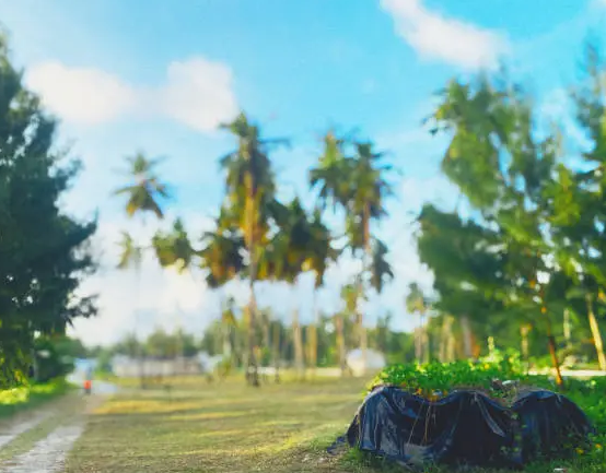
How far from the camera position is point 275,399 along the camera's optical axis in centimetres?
2950

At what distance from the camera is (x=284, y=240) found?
47161mm

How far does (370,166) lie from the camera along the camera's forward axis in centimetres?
5020

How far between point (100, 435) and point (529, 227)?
51.0 ft

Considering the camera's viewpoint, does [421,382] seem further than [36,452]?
No

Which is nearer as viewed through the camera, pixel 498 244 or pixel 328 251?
pixel 498 244

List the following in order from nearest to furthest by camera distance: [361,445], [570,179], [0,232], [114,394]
[361,445] → [0,232] → [570,179] → [114,394]

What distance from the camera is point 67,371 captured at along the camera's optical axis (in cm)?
4499

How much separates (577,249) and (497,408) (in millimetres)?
17609

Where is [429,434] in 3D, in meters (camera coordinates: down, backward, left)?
(2.94, -9.93, -1.88)

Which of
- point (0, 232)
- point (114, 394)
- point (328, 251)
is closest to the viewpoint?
point (0, 232)

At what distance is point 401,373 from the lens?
38.3ft

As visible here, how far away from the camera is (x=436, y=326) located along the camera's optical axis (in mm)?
69149

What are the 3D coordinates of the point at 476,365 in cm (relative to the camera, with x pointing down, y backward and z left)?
(305, -1576, -409)

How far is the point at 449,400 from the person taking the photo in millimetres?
9905

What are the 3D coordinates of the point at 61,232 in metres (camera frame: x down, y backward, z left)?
(-0.12, -17.91, 6.48)

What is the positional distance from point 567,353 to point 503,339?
12.5 metres

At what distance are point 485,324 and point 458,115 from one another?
41.8ft

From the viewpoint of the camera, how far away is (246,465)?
35.8 ft

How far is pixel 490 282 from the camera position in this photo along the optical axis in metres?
29.1

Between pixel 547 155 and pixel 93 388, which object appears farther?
pixel 93 388

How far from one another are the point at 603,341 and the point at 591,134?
1276cm

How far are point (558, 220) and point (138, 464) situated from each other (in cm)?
1729
